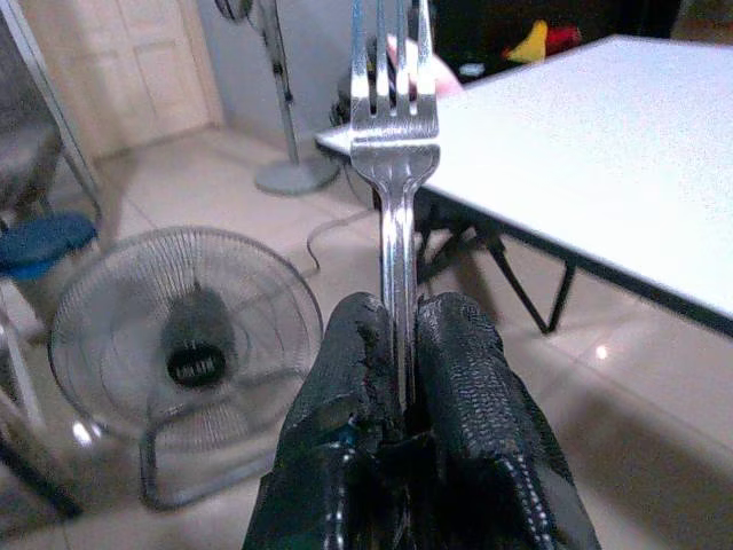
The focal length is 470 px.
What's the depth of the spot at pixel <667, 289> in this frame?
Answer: The camera is 301 mm from the spot at pixel <667, 289>.
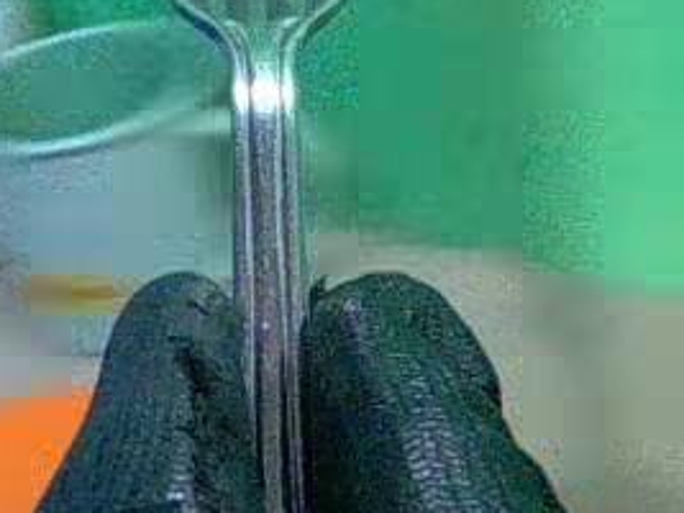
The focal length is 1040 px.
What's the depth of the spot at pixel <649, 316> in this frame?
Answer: The camera is 332 mm from the spot at pixel <649, 316>.
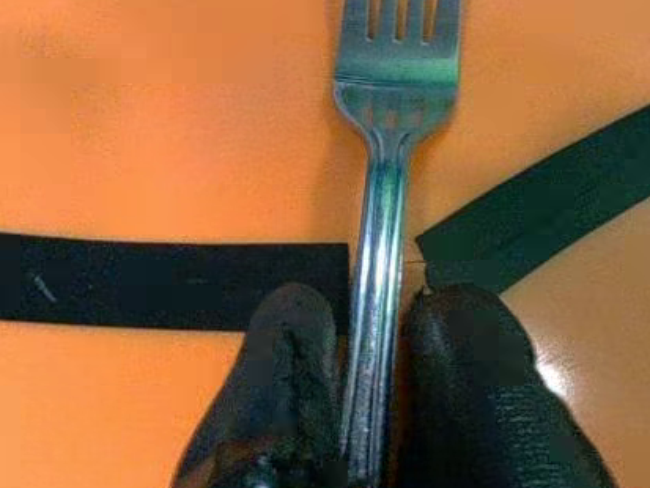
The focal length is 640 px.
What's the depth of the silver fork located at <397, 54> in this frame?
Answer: The camera is 119 mm from the silver fork located at <397, 54>.
